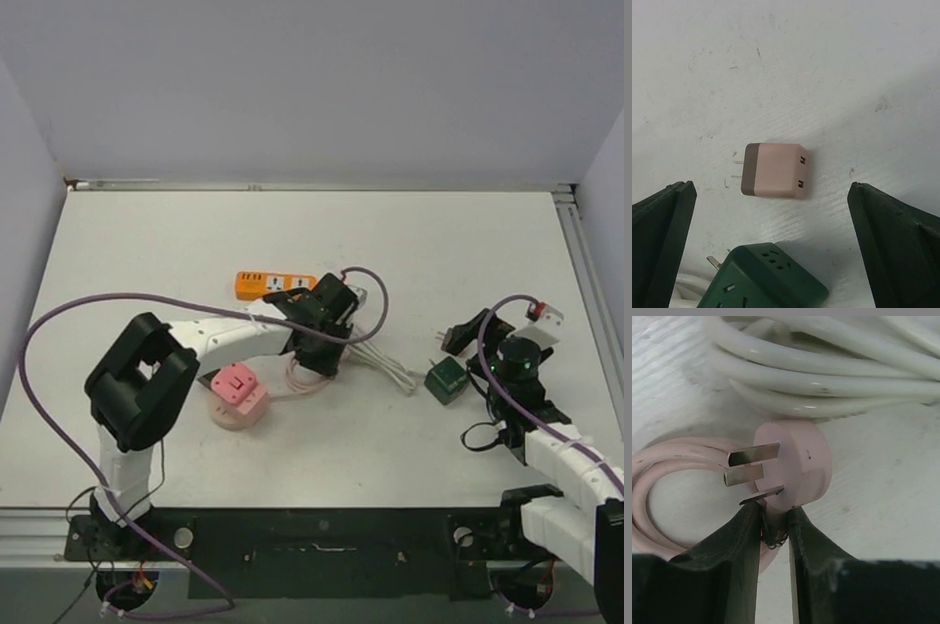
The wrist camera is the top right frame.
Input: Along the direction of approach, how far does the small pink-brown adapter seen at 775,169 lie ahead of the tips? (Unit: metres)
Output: 0.041 metres.
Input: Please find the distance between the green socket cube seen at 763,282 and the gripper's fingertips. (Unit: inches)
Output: 2.2 inches.
